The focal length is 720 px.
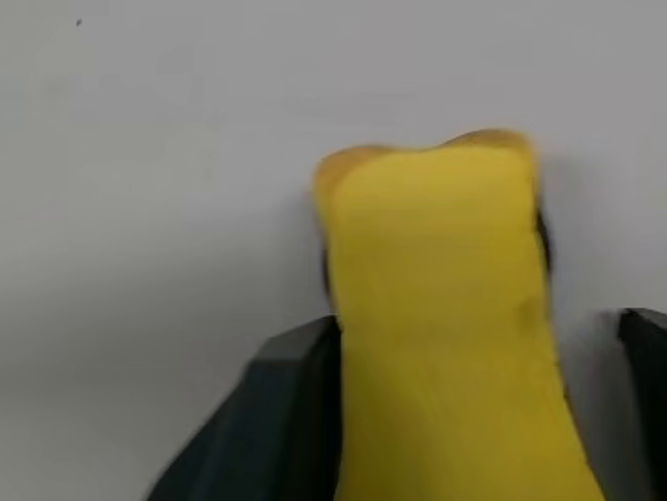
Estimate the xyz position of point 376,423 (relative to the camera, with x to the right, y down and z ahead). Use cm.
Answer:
(0.5, 2.1, 8.8)

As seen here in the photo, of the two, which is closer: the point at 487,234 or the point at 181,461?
the point at 181,461

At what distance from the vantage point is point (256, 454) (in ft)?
0.22

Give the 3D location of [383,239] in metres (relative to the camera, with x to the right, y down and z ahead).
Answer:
(0.007, -0.001, 0.098)

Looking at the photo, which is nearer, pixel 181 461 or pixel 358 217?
pixel 181 461

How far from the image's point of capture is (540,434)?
8.3 cm

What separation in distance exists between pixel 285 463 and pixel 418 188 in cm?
4.8

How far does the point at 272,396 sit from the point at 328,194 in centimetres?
4.1

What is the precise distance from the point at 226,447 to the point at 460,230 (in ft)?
0.15

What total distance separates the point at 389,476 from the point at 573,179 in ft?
0.20

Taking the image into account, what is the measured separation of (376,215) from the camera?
101 millimetres

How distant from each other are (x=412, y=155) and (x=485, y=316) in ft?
0.09

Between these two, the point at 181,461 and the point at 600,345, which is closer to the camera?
the point at 181,461

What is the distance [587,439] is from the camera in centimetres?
9.8

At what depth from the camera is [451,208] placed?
0.10 metres

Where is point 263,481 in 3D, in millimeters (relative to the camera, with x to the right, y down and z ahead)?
(-6, 21, 66)

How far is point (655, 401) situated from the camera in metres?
0.09

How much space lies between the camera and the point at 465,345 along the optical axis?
88mm

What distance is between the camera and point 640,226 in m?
0.11

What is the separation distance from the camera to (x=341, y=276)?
0.10 metres

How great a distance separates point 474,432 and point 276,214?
57mm
